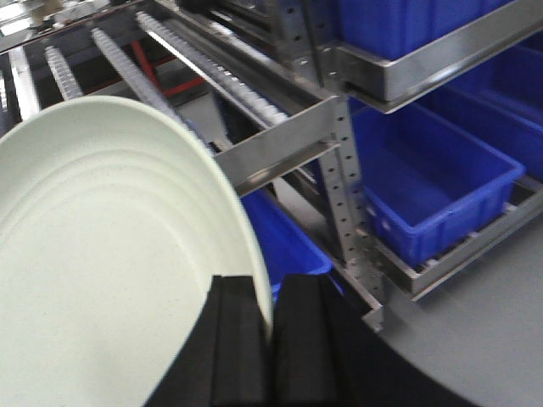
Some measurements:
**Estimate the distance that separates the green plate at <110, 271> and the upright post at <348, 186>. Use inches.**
Roughly 31.8 inches

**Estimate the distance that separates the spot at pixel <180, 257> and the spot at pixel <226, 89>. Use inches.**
Roughly 29.0 inches

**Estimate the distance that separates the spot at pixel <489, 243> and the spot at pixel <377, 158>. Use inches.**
Roughly 19.4 inches

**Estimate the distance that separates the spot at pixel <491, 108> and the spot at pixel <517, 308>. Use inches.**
Roughly 23.4 inches

